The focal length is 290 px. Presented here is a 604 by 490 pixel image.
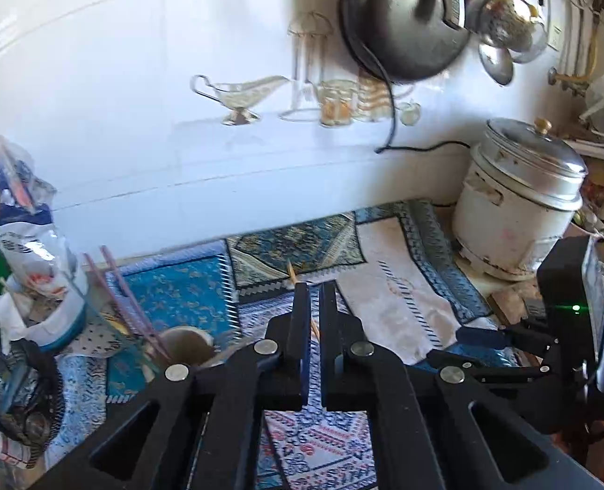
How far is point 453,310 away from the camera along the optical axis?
439 mm

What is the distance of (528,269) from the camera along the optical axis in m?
0.427

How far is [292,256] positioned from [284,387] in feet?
1.544

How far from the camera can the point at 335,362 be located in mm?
78

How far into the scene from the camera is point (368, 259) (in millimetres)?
546

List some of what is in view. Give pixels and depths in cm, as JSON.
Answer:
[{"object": "chopstick", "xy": [291, 274], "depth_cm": 51.4}]

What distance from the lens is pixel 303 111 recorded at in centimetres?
39.4

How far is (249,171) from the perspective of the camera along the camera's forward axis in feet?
1.425

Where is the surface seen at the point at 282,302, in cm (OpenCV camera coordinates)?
(-3.2, 9.5, 46.7)

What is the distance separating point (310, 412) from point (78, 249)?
0.477 meters

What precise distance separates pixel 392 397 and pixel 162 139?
0.415 m

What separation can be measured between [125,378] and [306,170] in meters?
0.444

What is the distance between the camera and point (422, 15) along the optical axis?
0.258 metres

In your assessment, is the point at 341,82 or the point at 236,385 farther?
the point at 341,82

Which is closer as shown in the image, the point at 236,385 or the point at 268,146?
the point at 236,385

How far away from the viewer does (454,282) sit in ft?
1.626

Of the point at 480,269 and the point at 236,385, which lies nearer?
the point at 236,385

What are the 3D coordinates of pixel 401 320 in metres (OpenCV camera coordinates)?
(0.159, 0.125, 0.437)
